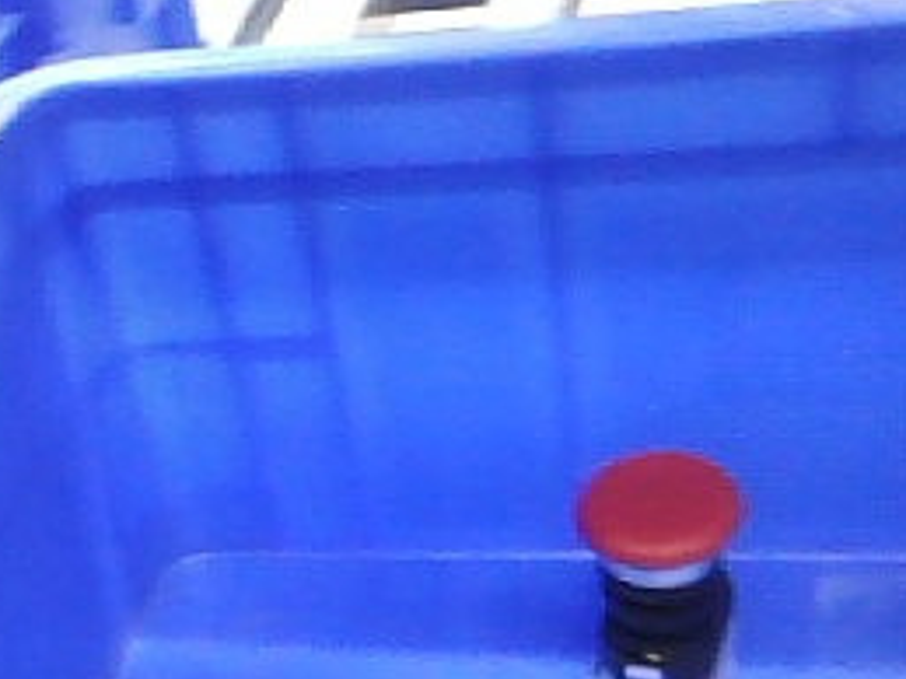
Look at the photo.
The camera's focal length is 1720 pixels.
[request] What width must the gripper clear to close on the red button? Answer in m. Tell me briefly.
[reply] 0.037 meters or so.
[request] So which is further, the blue box located at column 141, row 491 or the red button? Tell me briefly.
[reply] The blue box.
